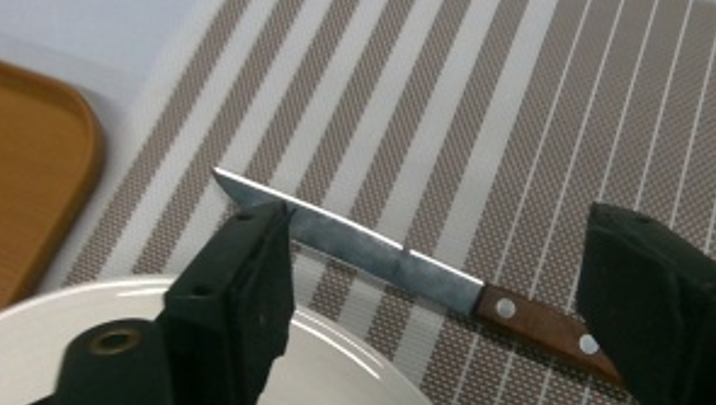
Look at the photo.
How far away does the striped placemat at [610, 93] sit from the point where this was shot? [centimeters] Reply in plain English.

The striped placemat at [610, 93] lies at roughly 19.8 cm from the camera.

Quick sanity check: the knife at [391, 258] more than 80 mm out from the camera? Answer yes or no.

Yes

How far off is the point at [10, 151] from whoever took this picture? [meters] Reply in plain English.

Measured from the camera, the point at [10, 151] is 0.222 m away.

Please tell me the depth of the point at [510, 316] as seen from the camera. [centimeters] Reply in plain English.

Along the camera's viewing axis, the point at [510, 316] is 16.1 cm out.

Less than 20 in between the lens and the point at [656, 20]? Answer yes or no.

Yes

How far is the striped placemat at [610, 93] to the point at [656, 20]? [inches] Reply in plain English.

The vector from the striped placemat at [610, 93] to the point at [656, 20] has a length of 1.6 in.

